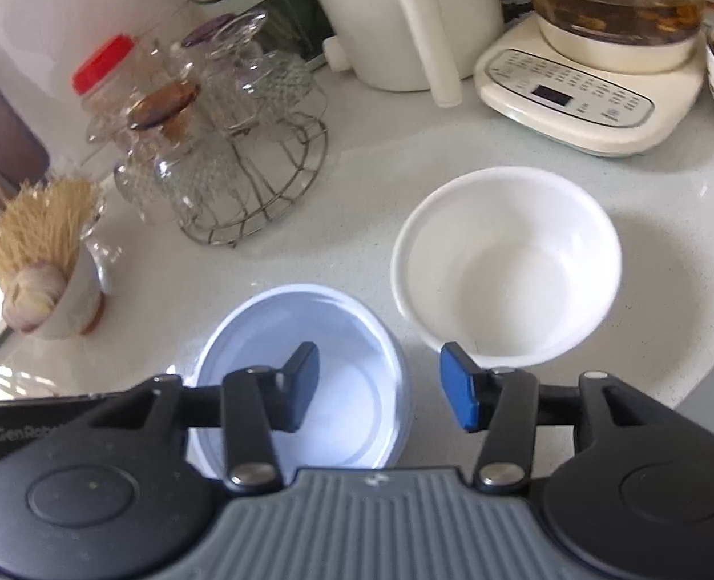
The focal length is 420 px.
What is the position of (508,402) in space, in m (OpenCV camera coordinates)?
(0.031, 0.024, 0.081)

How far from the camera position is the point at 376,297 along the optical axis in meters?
0.28

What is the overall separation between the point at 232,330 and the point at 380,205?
0.16 m

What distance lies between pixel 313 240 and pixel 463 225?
0.411ft

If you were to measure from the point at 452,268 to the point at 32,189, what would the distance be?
0.44 metres

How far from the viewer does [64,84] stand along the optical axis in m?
0.41

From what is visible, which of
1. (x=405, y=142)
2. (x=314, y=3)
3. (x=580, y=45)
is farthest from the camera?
(x=314, y=3)

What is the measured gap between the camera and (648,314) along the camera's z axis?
20.1cm

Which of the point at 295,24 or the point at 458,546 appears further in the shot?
the point at 295,24

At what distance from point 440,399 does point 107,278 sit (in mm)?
381

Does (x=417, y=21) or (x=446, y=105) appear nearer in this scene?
(x=417, y=21)

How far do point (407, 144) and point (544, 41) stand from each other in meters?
0.16

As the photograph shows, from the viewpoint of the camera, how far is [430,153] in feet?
1.05

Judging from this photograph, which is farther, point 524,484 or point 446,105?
point 446,105

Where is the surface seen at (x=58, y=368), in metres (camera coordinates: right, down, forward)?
(-0.330, 0.095, 0.376)

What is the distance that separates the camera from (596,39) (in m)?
0.23

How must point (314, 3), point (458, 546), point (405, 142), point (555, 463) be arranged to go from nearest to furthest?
point (458, 546) → point (555, 463) → point (405, 142) → point (314, 3)

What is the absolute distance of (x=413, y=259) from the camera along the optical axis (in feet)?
0.77

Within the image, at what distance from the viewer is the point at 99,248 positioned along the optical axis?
1.487 feet

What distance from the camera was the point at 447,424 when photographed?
220mm

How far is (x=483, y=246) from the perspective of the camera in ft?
0.84

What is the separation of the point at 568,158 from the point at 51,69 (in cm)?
60.2

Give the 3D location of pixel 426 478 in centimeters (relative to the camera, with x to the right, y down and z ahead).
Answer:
(1.0, 2.8, 5.8)
